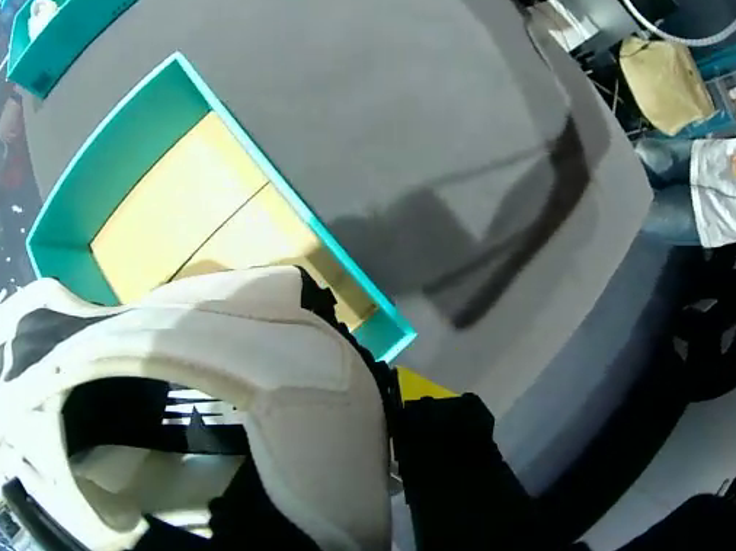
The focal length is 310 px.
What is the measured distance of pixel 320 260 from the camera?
14.88 inches

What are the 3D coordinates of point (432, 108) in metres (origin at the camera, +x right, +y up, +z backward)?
(0.089, 0.236, -0.383)

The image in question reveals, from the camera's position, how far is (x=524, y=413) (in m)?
1.312

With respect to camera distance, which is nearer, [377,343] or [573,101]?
[377,343]

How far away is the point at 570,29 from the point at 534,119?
0.773 meters

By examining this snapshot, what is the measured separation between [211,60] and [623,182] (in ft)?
2.536

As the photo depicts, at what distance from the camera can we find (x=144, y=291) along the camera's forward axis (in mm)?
346

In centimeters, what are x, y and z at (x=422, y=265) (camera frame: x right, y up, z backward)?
(7.1, 1.3, -39.6)

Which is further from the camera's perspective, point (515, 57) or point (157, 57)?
point (515, 57)

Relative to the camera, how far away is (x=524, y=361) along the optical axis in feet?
1.410

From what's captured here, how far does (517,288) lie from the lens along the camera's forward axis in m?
0.418

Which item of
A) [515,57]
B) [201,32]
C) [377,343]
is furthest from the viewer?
[515,57]

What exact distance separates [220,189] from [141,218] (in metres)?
0.131

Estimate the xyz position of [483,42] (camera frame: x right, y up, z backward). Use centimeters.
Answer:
(19.1, 39.3, -38.4)

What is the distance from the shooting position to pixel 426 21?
37.1 centimetres

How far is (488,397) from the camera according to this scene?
42.6cm

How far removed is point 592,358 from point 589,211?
142.0 centimetres

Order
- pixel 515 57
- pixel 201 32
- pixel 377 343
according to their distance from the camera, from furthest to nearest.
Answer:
1. pixel 515 57
2. pixel 201 32
3. pixel 377 343

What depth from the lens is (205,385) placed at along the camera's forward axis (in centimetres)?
6.9

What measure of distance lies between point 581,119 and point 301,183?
511 millimetres

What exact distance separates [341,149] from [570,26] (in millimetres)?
1063

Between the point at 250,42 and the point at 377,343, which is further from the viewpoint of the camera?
the point at 250,42

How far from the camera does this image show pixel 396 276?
1.289ft
